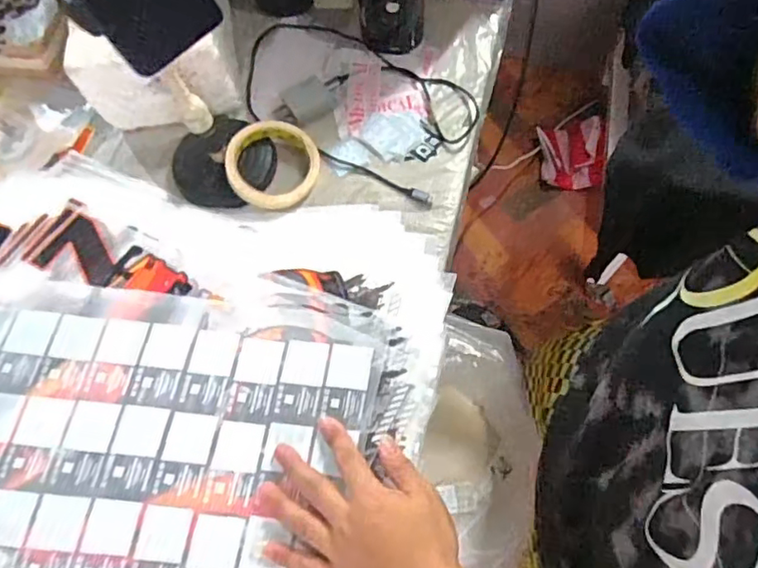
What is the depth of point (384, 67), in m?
0.67
